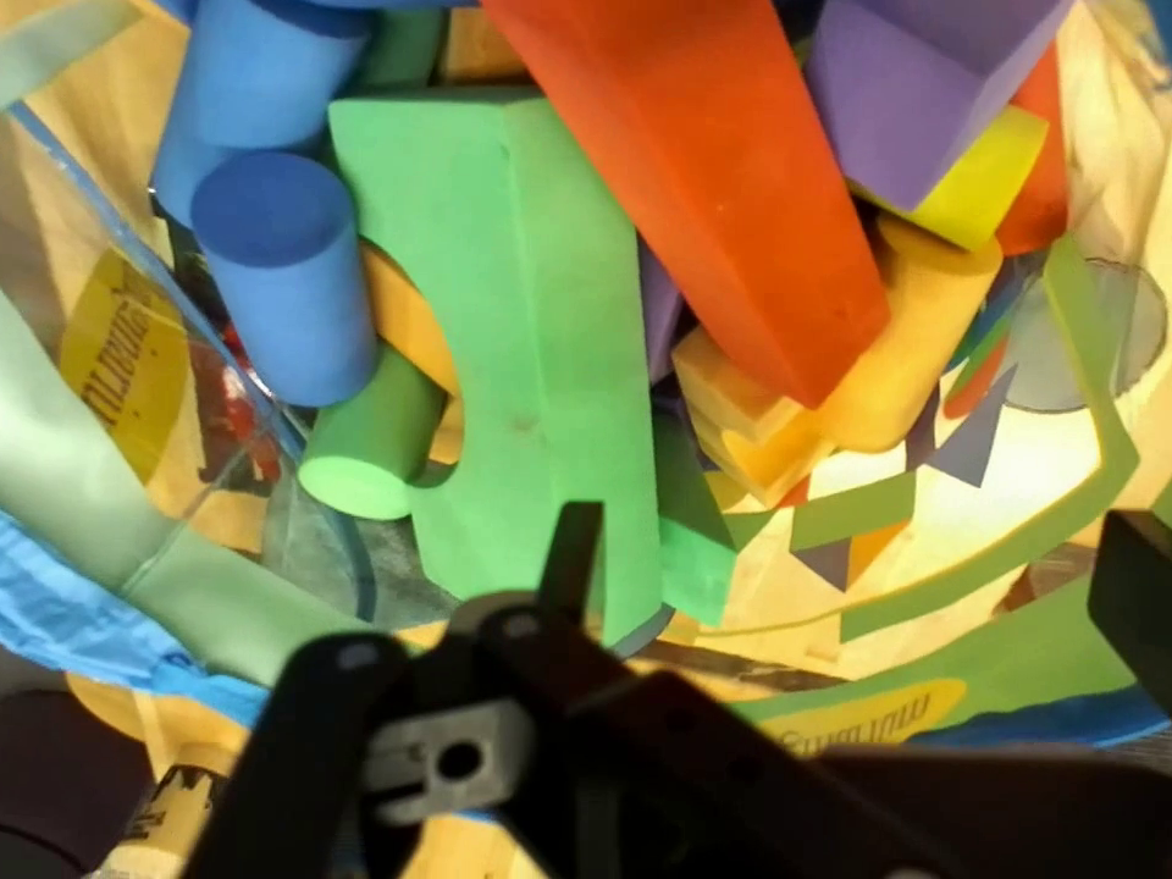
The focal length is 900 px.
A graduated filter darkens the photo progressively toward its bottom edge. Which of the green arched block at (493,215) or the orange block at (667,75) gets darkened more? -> the green arched block
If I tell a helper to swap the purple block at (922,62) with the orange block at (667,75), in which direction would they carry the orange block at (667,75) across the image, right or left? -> right
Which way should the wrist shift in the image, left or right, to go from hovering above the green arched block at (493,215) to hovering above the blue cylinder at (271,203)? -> left
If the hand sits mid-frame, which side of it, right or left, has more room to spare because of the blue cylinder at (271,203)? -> right
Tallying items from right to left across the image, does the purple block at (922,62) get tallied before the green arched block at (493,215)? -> yes
